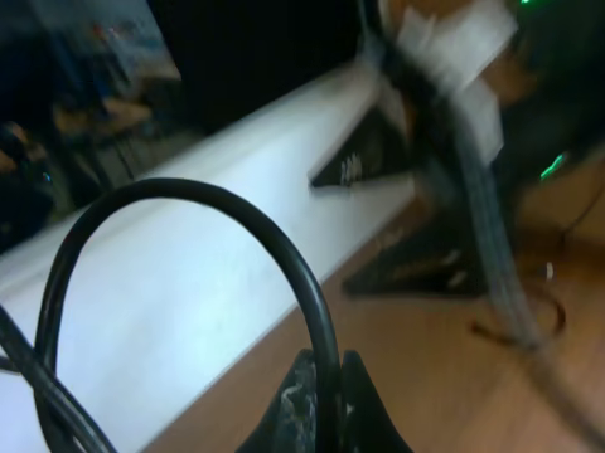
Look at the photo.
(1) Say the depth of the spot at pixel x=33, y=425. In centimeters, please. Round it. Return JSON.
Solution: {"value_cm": 58}
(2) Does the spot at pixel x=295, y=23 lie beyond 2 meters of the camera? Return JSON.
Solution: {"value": false}
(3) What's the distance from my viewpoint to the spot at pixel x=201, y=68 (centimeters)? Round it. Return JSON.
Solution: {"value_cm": 68}
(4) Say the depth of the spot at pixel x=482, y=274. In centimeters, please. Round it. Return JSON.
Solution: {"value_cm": 21}
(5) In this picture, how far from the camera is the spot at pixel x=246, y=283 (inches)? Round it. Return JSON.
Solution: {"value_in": 31}
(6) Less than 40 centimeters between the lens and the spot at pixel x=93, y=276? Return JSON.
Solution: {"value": false}
